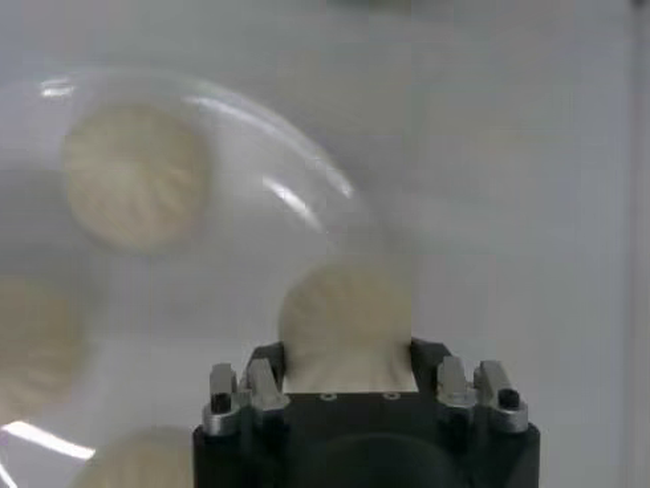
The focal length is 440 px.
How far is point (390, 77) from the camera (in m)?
0.32
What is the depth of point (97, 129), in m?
0.24
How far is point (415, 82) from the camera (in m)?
0.33
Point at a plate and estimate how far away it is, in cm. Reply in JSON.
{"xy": [183, 304], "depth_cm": 26.3}
